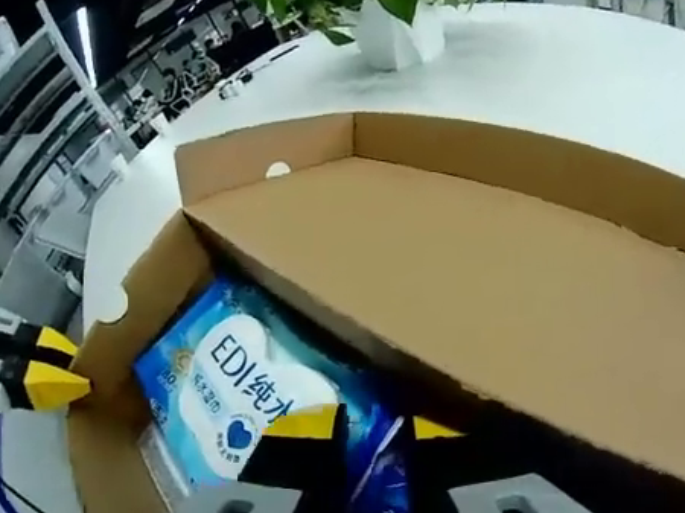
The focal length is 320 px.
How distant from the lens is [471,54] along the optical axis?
1.254 ft

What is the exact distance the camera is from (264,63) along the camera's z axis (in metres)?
1.066

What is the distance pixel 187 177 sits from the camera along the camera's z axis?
7.05 inches

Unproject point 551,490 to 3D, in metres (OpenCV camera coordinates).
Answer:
(0.042, 0.049, 0.043)

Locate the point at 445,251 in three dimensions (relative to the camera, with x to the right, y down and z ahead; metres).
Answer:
(0.036, -0.002, 0.108)

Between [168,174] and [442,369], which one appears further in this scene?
[168,174]

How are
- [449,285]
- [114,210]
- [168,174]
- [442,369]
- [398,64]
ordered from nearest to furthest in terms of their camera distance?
[442,369], [449,285], [398,64], [168,174], [114,210]

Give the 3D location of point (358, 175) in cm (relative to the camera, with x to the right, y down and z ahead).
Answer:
(1.0, -5.3, 20.7)

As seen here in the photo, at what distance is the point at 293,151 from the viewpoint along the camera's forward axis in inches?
8.92

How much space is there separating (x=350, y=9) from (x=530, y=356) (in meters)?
0.456

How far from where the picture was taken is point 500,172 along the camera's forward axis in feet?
0.580

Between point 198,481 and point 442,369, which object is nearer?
point 442,369

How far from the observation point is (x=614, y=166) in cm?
12.1

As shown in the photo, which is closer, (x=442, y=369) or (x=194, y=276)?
(x=442, y=369)

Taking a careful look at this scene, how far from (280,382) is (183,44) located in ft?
20.927

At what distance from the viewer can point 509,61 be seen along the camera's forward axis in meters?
0.327

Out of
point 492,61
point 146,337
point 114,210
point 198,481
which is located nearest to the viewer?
point 198,481

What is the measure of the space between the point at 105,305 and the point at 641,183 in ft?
1.922

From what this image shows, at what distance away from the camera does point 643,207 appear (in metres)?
0.114

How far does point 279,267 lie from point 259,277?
0.045m

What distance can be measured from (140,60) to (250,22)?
83.37 inches

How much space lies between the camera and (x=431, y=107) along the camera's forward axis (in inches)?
12.27

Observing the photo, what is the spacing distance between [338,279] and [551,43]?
1.690ft
